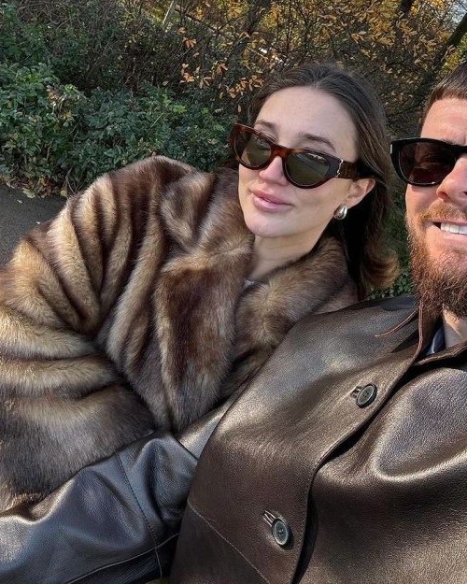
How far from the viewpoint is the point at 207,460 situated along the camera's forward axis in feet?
5.25

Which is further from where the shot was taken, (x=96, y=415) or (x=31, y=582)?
(x=96, y=415)

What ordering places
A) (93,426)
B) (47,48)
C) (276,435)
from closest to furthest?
(276,435)
(93,426)
(47,48)

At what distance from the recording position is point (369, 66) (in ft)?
24.0

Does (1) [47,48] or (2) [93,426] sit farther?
(1) [47,48]

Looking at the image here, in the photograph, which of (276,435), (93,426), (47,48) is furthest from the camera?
(47,48)

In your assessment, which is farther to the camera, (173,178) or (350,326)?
(173,178)

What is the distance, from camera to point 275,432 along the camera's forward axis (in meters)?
1.47

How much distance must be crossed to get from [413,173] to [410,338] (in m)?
0.39

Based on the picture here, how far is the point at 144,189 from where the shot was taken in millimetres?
2202

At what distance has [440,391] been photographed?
117 cm

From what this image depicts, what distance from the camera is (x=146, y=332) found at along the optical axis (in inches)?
80.5

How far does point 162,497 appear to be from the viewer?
1.74 metres

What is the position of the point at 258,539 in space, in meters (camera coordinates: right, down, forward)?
(0.05, 0.53, 1.39)

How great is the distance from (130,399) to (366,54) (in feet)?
20.6

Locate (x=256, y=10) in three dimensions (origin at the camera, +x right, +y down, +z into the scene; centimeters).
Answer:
(27, -335, 707)

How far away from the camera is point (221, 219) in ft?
7.21

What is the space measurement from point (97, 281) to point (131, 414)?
458 mm

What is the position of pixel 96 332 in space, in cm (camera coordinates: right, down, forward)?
(-47, 13, 213)

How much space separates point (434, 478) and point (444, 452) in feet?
0.18

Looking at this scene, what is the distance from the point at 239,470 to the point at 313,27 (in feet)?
22.0

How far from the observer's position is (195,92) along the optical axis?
6906 mm

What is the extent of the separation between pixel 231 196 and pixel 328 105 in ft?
1.58
